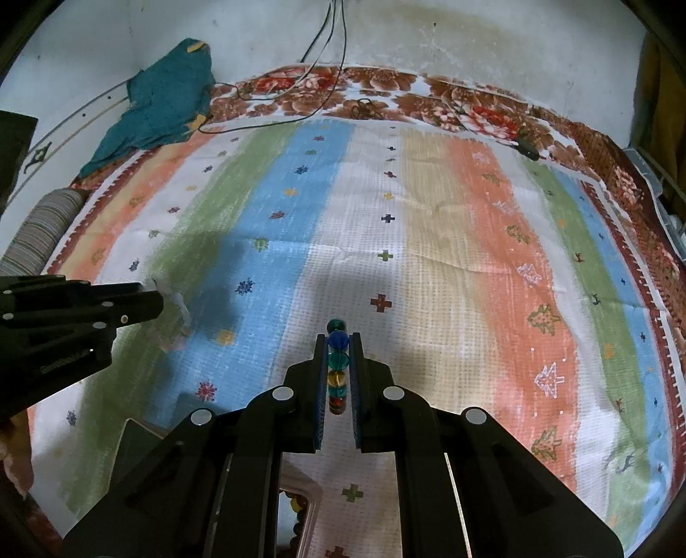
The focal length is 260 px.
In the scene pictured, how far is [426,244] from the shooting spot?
0.29 metres

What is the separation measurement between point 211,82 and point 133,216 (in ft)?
2.30

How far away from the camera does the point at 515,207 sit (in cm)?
34.3

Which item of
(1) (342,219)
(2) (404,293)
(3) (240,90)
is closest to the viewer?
(2) (404,293)

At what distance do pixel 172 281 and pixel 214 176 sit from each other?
227 millimetres

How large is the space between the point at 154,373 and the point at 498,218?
1.521 ft

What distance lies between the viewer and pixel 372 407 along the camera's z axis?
2.94 inches

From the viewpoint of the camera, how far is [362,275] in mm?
267

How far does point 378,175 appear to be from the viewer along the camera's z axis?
378mm

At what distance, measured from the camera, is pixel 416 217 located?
320 millimetres

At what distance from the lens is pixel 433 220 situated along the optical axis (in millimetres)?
318

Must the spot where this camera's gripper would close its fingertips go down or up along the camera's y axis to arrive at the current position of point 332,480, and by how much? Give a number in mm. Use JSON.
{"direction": "down", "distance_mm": 113}

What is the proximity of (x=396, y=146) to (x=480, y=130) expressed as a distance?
0.927 feet

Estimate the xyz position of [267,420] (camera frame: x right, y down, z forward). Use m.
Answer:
(-0.021, 0.040, 0.065)

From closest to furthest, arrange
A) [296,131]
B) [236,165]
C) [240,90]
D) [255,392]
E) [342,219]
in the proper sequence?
[255,392] → [342,219] → [236,165] → [296,131] → [240,90]

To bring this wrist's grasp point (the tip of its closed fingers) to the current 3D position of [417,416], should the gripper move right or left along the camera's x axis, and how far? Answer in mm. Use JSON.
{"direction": "right", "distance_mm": 20}

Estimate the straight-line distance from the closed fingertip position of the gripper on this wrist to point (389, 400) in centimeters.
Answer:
5.7

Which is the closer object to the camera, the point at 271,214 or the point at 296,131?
the point at 271,214

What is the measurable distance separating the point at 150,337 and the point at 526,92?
1121 mm

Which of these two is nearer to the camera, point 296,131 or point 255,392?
point 255,392

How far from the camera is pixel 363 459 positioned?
0.542 feet

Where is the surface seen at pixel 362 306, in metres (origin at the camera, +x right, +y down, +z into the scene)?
(0.018, 0.024, 0.246)

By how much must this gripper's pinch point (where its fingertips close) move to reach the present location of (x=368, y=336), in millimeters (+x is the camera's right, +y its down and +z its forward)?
(22, 13, 100)

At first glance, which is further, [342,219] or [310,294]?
[342,219]

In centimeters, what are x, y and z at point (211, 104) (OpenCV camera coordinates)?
(-42.0, -56.5, 63.0)

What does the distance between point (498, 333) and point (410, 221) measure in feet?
0.55

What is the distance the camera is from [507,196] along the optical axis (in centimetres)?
36.0
